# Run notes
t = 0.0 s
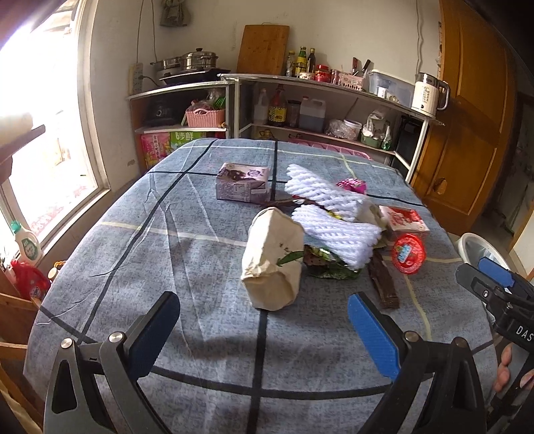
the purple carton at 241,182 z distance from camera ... 27cm
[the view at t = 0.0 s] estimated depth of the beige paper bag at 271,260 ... 17cm
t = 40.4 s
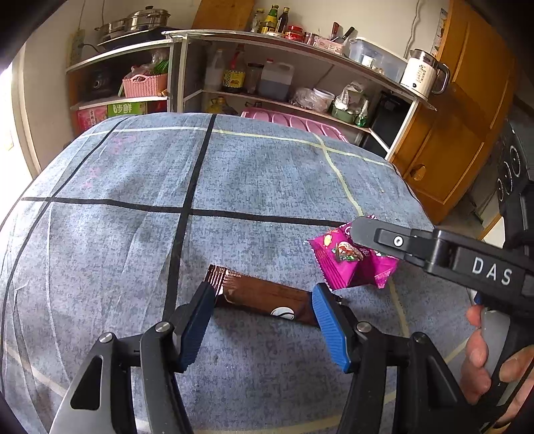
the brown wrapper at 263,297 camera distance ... 12cm
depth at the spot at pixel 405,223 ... 21cm
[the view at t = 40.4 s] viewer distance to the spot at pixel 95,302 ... 9cm
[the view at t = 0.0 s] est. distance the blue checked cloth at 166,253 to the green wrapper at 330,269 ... 17cm
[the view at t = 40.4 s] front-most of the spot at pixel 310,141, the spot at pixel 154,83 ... the spot at pixel 310,141
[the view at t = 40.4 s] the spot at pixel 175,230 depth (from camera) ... 14cm
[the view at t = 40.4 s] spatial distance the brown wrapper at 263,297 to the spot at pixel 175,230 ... 8cm
